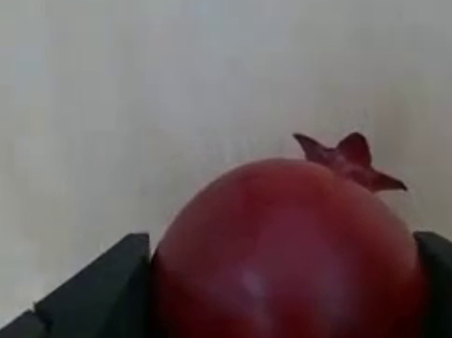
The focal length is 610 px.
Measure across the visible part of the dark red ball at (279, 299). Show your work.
Real span ≈ 4.2 cm
Edge pixels: (152, 299), (426, 299)
Apparent span = 426 − 152 = 274 px
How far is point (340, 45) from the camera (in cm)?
12.7
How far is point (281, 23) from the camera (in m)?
0.129
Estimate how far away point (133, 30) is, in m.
0.136
